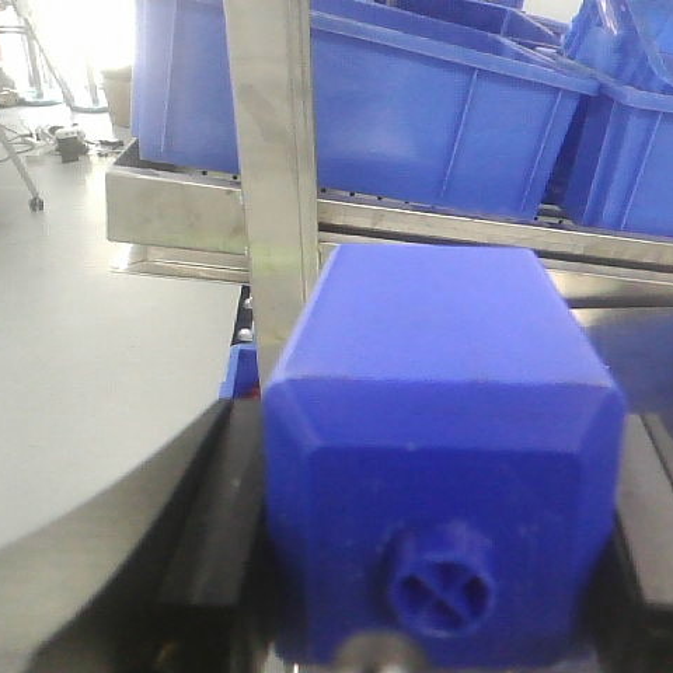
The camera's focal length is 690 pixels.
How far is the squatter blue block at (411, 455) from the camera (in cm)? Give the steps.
True span: about 4.0 cm
Edge pixels: (267, 455), (617, 455)
Span in the image = 617 - 267 = 350 px
Distance from the camera = focal length * true span / span in the image = 690 * 4.0 / 350 = 7.9 cm
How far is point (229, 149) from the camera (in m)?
0.663
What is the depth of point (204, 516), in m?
0.087
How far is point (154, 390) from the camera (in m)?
1.769
